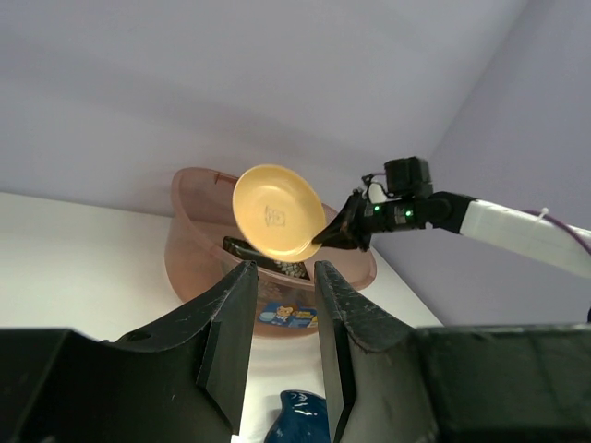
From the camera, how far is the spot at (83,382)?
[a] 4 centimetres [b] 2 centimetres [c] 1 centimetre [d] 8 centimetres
[a]
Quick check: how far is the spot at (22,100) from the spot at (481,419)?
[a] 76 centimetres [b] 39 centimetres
[a]
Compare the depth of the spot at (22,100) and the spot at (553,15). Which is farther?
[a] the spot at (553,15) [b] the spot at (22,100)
[a]
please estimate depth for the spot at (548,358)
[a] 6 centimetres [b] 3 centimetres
[b]
